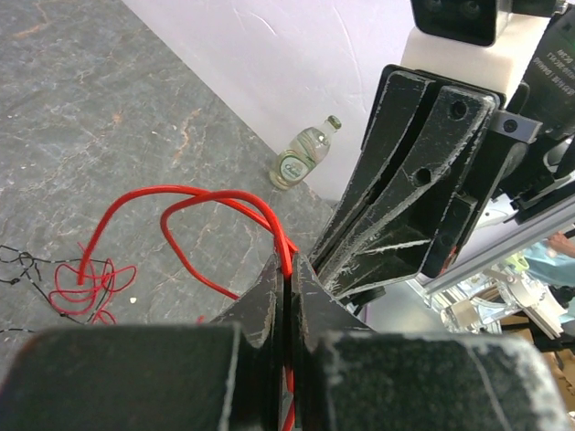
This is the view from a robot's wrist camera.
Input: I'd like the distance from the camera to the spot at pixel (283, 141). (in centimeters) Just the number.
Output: 78.2
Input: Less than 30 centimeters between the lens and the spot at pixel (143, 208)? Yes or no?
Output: No.
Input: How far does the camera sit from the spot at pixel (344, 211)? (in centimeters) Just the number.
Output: 17.1
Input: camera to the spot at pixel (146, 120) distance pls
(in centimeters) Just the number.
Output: 57.4
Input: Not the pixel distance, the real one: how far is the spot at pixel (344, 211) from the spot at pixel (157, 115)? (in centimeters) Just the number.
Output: 51.6
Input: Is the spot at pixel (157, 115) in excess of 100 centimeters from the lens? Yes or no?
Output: No.
